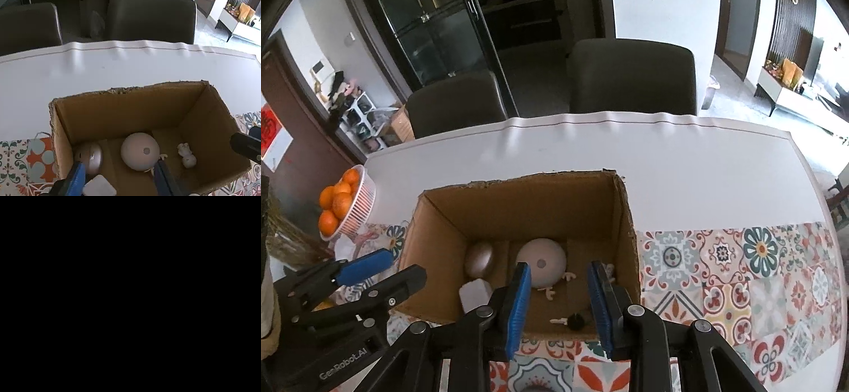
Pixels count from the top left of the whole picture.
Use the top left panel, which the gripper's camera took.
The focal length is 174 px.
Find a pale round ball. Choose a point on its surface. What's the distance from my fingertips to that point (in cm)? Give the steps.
Where the fingertips would meet: pixel (118, 166), depth ~ 13.1 cm
Pale round ball: pixel (140, 152), depth ~ 29.9 cm
Forward = object depth - fingertip depth = 29.9 - 13.1 = 16.8 cm
Right of the fingertips ~ 3.7 cm
Down from the fingertips ~ 1.9 cm
Distance = sqrt(forward**2 + right**2 + down**2) = sqrt(16.8**2 + 3.7**2 + 1.9**2) = 17.3 cm
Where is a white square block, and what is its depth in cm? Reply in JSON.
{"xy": [99, 190], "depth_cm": 25.8}
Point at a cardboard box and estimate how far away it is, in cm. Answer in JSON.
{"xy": [121, 110], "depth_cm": 25.3}
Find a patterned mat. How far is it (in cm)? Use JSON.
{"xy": [2, 169], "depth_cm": 29.1}
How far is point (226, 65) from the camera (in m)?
0.518
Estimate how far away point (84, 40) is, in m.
1.572
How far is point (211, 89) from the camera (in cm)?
24.2
